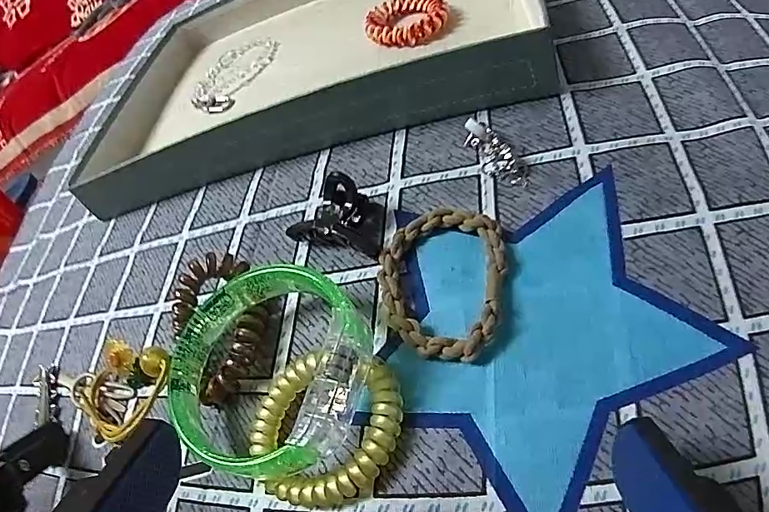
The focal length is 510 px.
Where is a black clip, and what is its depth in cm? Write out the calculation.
Position in the image: (350, 218)
Opposite edges: (332, 246), (349, 177)
Size in pixels = sqrt((349 - 332)^2 + (246 - 177)^2) = 71 px
Actual size ≈ 2.9 cm
Depth = focal length * actual size / size in pixels = 510 * 2.9 / 71 = 20.8 cm
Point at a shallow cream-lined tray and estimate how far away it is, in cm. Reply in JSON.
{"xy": [332, 86], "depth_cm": 21.5}
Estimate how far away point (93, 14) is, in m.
1.271
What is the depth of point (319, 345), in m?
0.184
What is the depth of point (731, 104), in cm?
17.6
